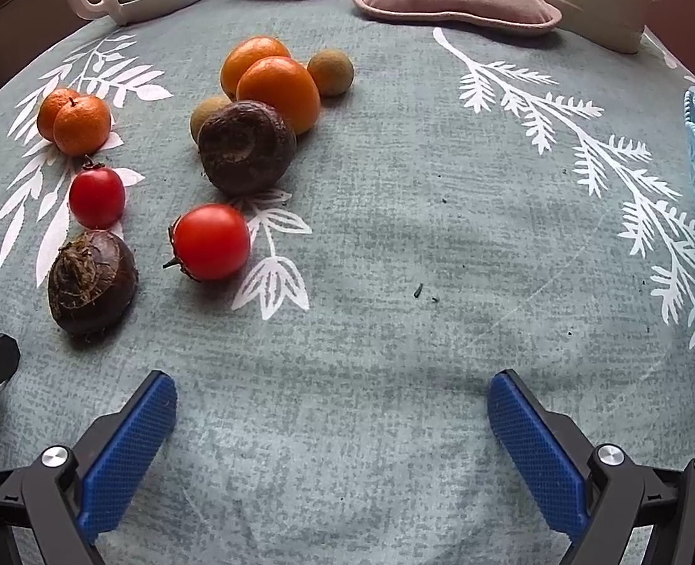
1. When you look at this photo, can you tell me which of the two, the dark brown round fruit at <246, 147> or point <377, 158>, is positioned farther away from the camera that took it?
Looks like point <377, 158>.
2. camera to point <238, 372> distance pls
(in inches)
Depth: 4.7 inches.
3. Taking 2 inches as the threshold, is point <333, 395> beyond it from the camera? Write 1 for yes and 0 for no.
1
